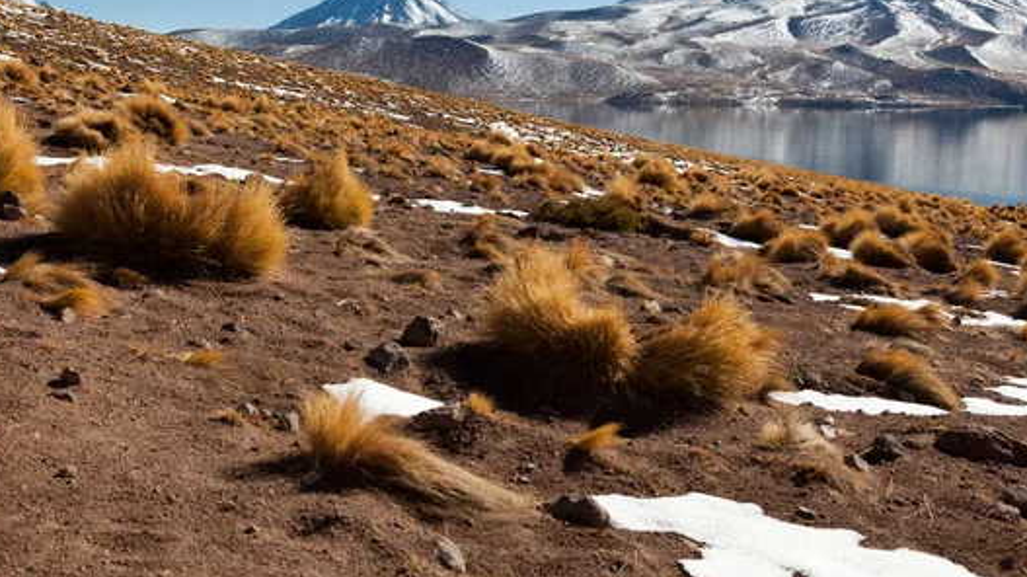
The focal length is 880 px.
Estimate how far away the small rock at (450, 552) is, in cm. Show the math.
Edge pixels: (434, 542), (466, 569)
Real span ≈ 14.5 cm
Span in pixels = √((466 - 434)² + (569 - 542)²) = 42 px
Depth = focal length × real span / span in pixels = 880 × 14.5 / 42 = 303.8 cm
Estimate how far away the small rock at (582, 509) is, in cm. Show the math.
Edge pixels: (546, 507), (608, 515)
Real span ≈ 25.4 cm
Span in pixels = √((608 - 546)² + (515 - 507)²) = 63 px
Depth = focal length × real span / span in pixels = 880 × 25.4 / 63 = 354.8 cm
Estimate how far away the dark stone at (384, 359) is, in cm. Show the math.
Edge pixels: (364, 359), (410, 359)
Real span ≈ 26.6 cm
Span in pixels = 410 - 364 = 46 px
Depth = focal length × real span / span in pixels = 880 × 26.6 / 46 = 508.9 cm
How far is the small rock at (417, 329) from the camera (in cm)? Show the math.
Edge pixels: (399, 337), (440, 337)
Real span ≈ 26.5 cm
Span in pixels = 440 - 399 = 41 px
Depth = focal length × real span / span in pixels = 880 × 26.5 / 41 = 568.8 cm
